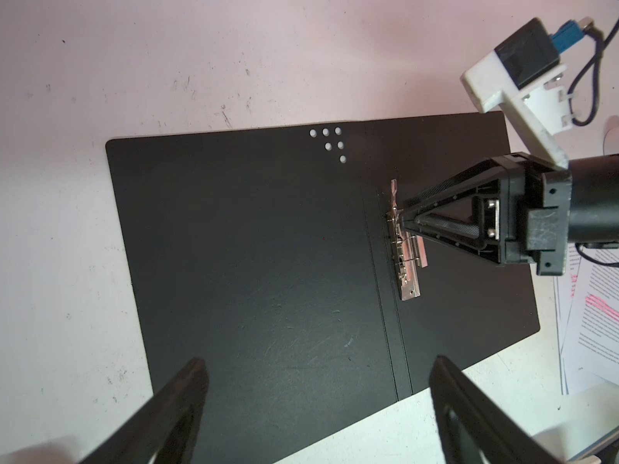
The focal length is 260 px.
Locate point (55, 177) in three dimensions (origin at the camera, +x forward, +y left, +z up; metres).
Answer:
(0.215, 0.207, 0.042)

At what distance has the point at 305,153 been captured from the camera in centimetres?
27.9

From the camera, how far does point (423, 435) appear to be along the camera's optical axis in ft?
1.022

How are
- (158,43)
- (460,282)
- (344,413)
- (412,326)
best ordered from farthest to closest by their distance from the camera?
(460,282)
(412,326)
(344,413)
(158,43)

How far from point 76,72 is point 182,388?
0.273m

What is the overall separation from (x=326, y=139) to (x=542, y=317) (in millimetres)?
405

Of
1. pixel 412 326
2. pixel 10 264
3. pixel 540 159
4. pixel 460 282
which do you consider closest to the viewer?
pixel 540 159

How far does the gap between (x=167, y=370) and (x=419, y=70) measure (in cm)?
42.1

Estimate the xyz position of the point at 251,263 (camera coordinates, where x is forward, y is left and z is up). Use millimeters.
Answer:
(258, 57, -29)

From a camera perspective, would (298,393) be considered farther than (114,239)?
Yes

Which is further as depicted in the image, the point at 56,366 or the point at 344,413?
the point at 344,413

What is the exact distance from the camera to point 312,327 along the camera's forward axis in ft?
0.900

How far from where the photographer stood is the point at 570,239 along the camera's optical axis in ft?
0.573

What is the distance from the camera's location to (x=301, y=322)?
0.271 metres

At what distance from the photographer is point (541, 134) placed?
168 mm

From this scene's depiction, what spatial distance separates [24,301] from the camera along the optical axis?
206 mm

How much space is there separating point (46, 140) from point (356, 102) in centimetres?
29.2

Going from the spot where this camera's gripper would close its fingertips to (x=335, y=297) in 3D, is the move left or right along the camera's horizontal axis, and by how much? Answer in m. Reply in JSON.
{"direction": "right", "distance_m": 0.028}

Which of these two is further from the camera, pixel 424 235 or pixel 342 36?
pixel 342 36

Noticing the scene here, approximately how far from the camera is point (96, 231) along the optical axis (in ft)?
0.728

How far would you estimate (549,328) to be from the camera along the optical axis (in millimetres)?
386

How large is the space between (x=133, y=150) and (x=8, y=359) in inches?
6.96

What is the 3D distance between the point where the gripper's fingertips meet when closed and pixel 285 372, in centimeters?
19.1

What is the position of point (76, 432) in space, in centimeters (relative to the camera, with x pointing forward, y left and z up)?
(21.3, 18.7, -15.0)

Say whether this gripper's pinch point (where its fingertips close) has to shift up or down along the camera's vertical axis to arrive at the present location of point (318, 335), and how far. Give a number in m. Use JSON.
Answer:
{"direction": "down", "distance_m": 0.052}

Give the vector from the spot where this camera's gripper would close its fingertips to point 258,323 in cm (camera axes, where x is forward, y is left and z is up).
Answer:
(16.3, 5.1, -3.5)

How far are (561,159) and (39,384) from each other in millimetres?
409
